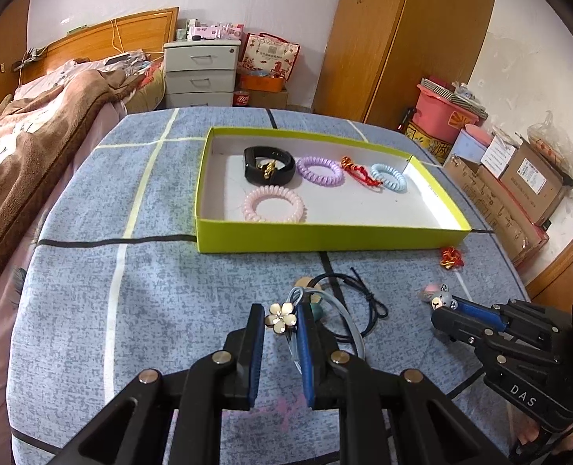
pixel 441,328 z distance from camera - 5.5 inches
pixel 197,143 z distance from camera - 10.5 inches
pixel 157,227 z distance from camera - 6.8 inches
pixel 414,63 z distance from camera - 31.1 inches
